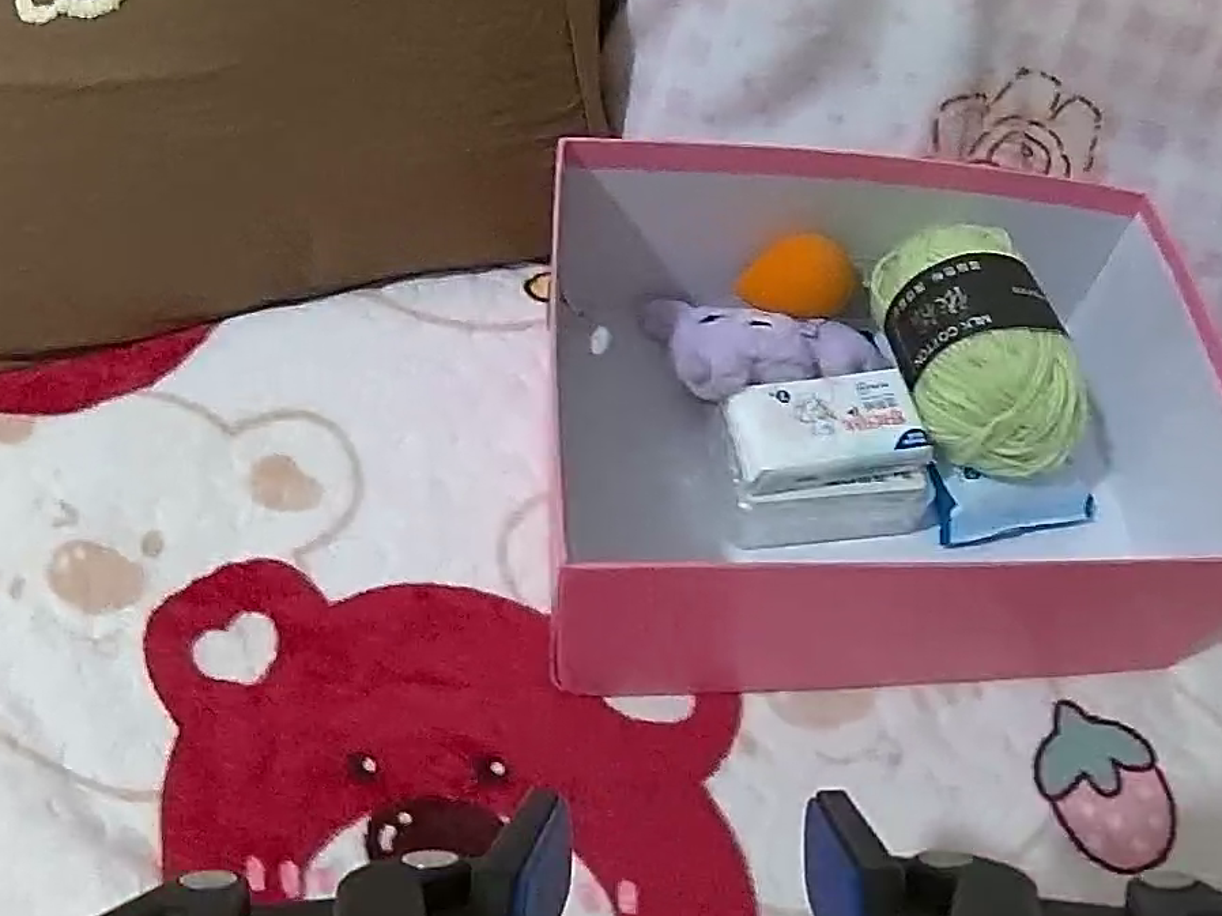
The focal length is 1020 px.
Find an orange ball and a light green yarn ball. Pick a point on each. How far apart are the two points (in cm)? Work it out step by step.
Orange ball: pixel (804, 274), depth ≈ 43.6 cm
Light green yarn ball: pixel (1002, 398), depth ≈ 39.2 cm
Offset across the image ≈ 9.7 cm
Depth offset = 43.6 - 39.2 = 4.4 cm
Straight-line distance = √(offset across the image² + depth offset²) = √(9.7² + 4.4²) = 10.7 cm
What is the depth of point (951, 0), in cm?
39.1
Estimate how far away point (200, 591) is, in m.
0.395
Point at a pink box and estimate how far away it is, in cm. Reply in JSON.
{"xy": [662, 606], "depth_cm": 32.4}
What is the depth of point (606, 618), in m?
0.330
